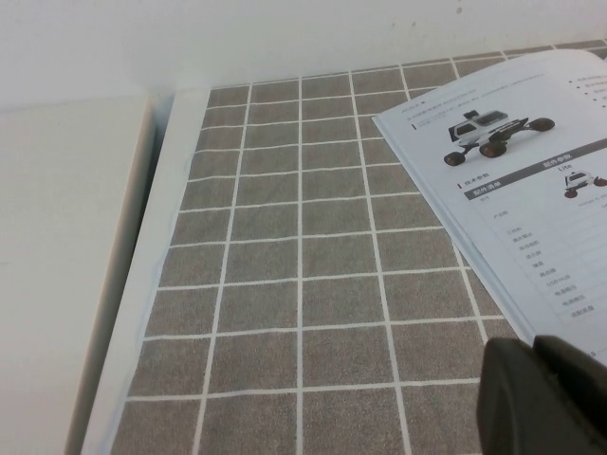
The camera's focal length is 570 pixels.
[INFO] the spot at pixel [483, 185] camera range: 0.391 metres.
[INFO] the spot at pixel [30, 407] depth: 0.304 metres.
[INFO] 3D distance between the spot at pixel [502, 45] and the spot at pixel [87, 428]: 0.518 metres.
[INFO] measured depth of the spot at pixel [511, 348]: 0.104 metres.
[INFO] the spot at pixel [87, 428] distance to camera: 0.286 metres.
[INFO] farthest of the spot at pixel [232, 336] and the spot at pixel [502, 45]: The spot at pixel [502, 45].
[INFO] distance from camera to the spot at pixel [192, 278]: 0.360 metres.
